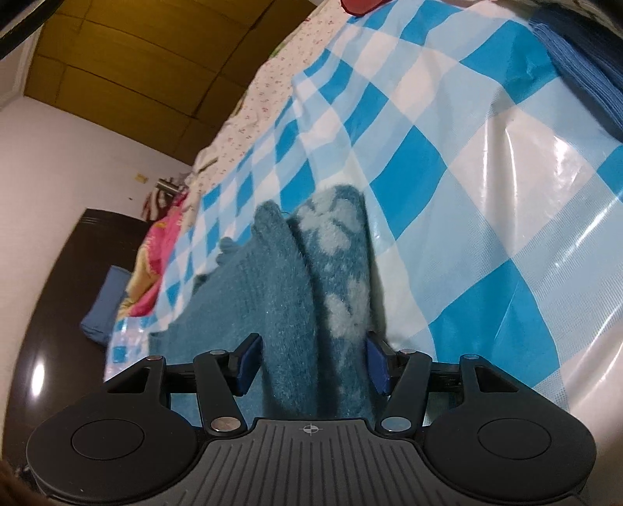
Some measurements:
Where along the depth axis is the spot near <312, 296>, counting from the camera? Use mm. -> 140 millimetres
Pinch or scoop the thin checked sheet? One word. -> Pinch
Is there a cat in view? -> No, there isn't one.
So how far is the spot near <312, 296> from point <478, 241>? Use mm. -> 81 millimetres
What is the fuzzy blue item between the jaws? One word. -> Towel
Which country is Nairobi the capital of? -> Kenya
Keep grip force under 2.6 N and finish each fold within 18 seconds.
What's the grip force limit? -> Grip force must stay under 2.6 N.
